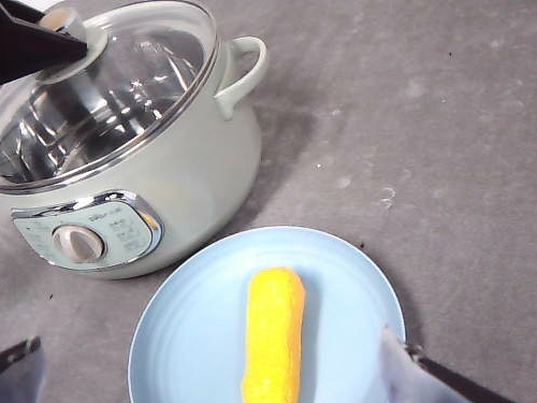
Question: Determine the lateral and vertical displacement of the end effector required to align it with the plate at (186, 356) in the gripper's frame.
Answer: left: 0.022 meters, down: 0.136 meters

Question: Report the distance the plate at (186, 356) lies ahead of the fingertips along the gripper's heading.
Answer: 0.208 meters

